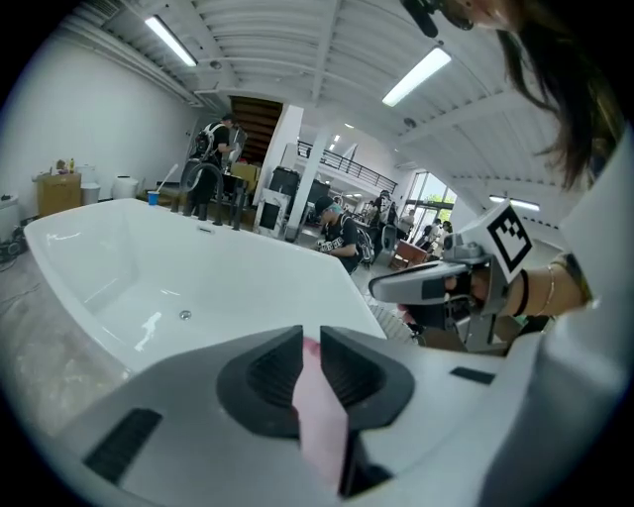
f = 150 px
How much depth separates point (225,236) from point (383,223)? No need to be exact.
1.8 meters
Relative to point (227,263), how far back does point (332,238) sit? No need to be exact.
0.8 meters
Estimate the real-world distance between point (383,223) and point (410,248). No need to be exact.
1.2 meters
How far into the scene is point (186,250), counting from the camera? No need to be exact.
0.7 meters
